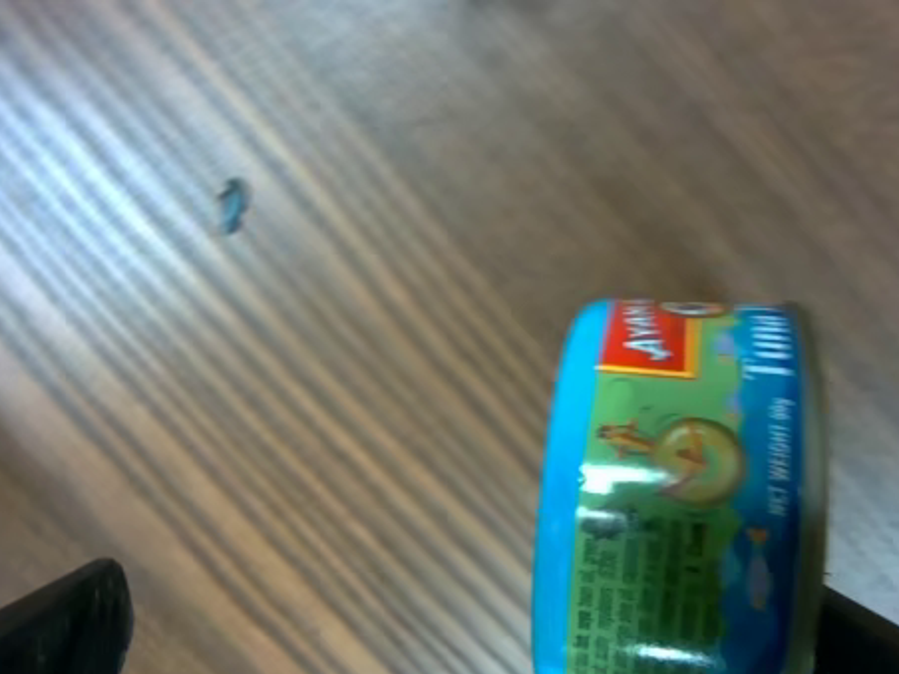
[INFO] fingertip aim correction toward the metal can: right 1 inch; up 1 inch
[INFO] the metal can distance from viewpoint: 3 inches
